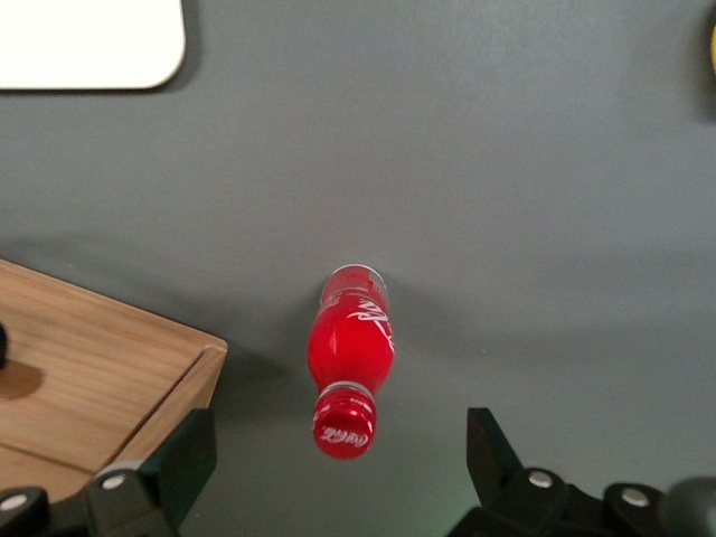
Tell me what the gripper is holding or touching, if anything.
The gripper isn't holding anything.
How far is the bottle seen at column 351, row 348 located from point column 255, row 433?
around 215 mm
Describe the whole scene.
A red Coca-Cola bottle stands on a plain grey surface, seen from above. A light wooden object is at the left, a white object with a rounded corner is at the top left, and a bit of something yellow shows at the right edge. The two dark jaws of a gripper reach in from the bottom corners.
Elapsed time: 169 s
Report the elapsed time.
The elapsed time is 169 s.
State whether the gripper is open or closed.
It is open.
